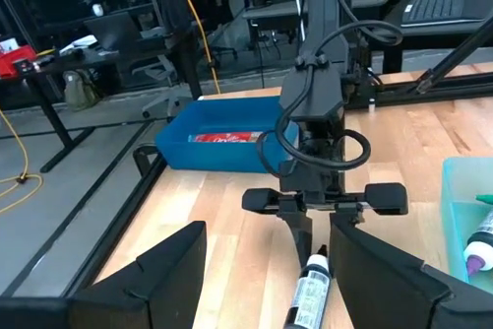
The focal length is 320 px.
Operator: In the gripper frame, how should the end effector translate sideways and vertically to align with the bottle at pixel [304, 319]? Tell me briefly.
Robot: You'd move 54 mm right and 179 mm down.
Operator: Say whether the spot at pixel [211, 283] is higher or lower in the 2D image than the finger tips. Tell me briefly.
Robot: The spot at pixel [211, 283] is lower in the 2D image.
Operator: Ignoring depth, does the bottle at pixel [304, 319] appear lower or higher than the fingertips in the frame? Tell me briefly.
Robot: In the frame, the bottle at pixel [304, 319] appears lower than the fingertips.
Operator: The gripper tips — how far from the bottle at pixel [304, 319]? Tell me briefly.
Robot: The gap is 240 mm.
